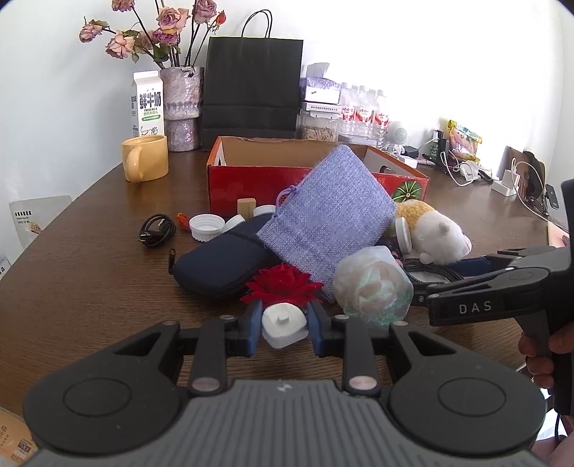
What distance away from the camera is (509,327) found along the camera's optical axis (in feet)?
0.64

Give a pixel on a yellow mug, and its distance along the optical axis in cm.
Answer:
(145, 163), 43.6 cm

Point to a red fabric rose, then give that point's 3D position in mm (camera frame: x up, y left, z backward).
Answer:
[283,285], at (-32, 1, -187)

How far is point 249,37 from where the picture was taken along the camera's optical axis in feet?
2.01

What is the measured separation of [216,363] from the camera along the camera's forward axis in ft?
0.22

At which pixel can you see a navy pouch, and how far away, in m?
[222,265], 0.215 m

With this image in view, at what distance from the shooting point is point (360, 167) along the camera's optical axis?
10.54 inches

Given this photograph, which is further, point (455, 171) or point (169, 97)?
point (455, 171)

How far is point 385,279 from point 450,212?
15.11 inches

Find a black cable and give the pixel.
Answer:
(158, 230)

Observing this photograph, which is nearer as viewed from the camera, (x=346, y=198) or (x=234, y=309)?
(x=234, y=309)

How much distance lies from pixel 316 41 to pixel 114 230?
75.4 cm

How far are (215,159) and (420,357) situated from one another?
0.37 meters

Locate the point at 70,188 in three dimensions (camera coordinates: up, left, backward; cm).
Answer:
(19.2, 80.0, -74.3)

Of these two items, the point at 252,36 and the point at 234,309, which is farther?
the point at 252,36

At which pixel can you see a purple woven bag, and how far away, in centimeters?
(325,218), 23.9 centimeters

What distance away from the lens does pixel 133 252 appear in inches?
10.52

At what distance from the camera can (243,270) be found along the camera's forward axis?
0.21 m

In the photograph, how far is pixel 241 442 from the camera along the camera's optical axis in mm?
40

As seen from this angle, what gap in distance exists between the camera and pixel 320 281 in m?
0.22

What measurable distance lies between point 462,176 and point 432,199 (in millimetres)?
439

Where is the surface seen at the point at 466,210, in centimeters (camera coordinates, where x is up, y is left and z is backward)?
(6.4, -39.3, -48.6)
